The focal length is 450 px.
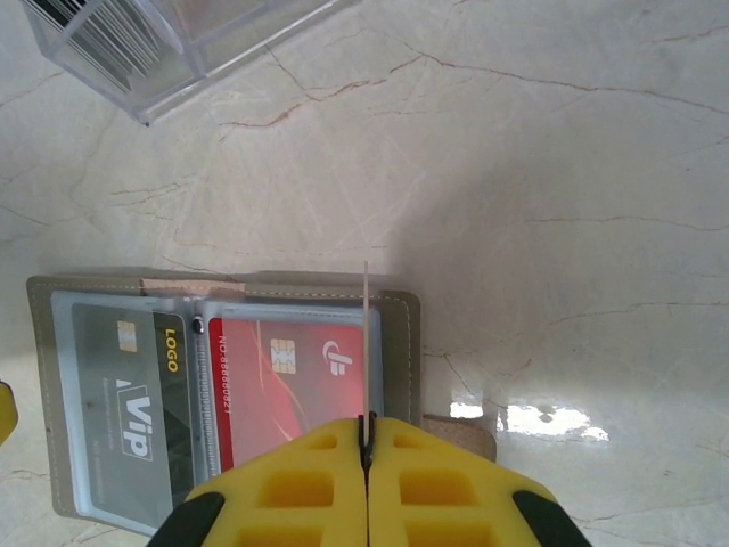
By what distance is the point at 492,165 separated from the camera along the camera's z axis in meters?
0.123

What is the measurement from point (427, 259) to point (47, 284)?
0.517ft

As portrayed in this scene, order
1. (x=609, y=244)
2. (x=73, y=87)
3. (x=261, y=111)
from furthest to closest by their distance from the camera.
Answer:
1. (x=73, y=87)
2. (x=261, y=111)
3. (x=609, y=244)

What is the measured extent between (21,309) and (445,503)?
200mm

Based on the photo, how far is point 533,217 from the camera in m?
0.122

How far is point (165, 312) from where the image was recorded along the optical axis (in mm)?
153

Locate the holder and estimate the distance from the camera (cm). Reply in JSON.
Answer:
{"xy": [401, 342], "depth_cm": 13.7}

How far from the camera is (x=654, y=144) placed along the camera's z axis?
11.0 centimetres

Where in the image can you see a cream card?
[366,331]

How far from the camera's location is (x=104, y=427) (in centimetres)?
17.1

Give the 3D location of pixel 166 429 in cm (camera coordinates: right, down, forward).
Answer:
(-6.9, 5.5, 16.0)

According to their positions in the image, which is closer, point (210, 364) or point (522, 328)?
point (522, 328)

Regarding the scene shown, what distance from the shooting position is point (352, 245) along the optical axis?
139 millimetres

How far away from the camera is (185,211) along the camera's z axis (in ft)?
0.514

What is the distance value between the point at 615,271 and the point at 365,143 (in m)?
0.078

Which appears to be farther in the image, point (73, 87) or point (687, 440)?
point (73, 87)

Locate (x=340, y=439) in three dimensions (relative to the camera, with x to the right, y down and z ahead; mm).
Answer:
(-3, 29, 80)

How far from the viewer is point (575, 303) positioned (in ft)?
0.399

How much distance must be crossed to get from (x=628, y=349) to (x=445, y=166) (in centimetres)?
7.0
